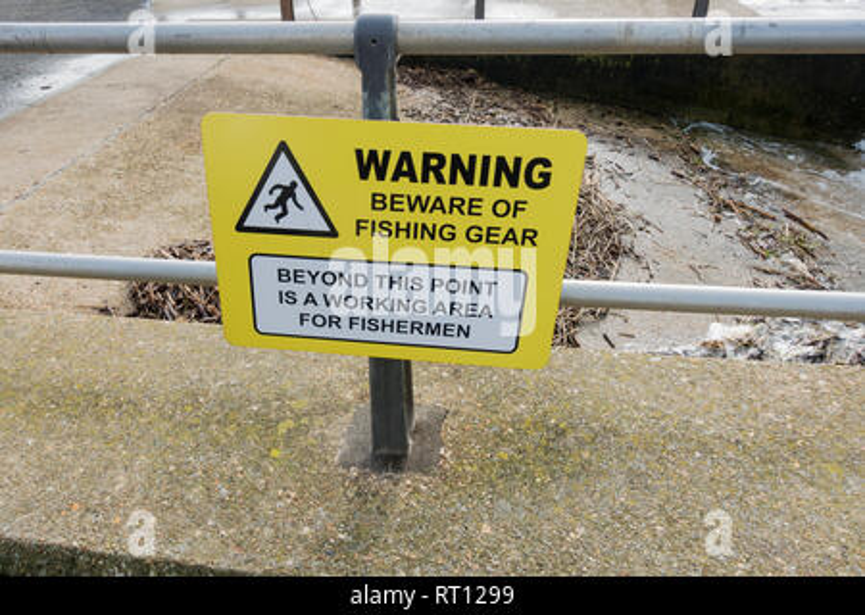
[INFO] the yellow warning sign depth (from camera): 1.47 m
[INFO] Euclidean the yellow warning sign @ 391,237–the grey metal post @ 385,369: 0.26 m
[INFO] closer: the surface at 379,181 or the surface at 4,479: The surface at 379,181
